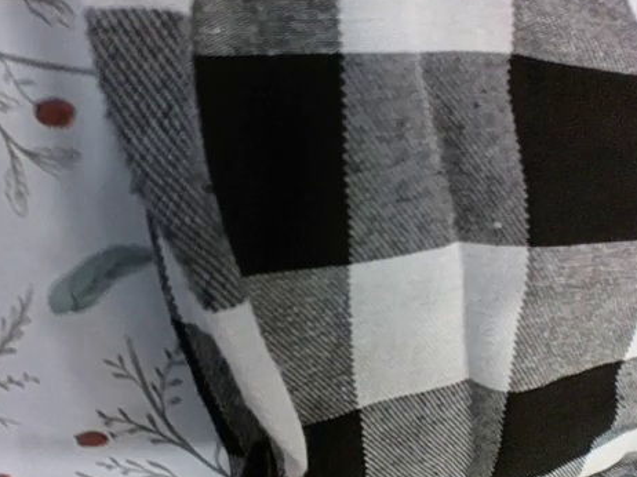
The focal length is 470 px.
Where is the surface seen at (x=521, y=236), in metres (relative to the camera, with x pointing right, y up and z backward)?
(0.050, 0.000, -0.109)

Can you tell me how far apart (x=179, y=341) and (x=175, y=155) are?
3.9 centimetres

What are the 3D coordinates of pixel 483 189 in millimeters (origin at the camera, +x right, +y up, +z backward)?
(38, 11, -104)

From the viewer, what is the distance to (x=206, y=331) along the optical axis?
3.58 inches

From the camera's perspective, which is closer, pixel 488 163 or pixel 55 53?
pixel 55 53

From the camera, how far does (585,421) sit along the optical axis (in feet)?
0.448

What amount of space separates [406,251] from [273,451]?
5.1cm

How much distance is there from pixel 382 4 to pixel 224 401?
0.090 metres

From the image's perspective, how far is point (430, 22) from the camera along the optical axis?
0.090 metres

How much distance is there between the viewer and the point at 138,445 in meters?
0.103

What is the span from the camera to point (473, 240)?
4.22 inches

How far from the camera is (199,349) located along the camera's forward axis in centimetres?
9.3

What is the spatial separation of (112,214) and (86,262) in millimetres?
12

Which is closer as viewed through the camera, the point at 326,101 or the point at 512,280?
the point at 326,101

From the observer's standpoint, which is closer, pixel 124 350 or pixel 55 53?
pixel 55 53

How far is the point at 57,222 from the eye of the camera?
0.267ft

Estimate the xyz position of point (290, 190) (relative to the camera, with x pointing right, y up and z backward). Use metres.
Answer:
(-0.006, 0.009, -0.092)

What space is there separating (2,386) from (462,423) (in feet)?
0.403

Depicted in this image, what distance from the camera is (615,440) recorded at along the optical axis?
147 millimetres

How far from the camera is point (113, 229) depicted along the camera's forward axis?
8.4cm
